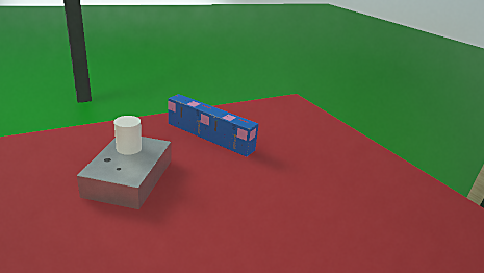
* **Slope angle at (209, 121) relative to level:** 90°
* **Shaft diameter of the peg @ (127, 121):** 30 millimetres
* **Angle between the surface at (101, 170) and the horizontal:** 0°
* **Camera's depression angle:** 29°
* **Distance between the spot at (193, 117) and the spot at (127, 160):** 144 millimetres
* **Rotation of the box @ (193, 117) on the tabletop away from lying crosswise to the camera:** 33°
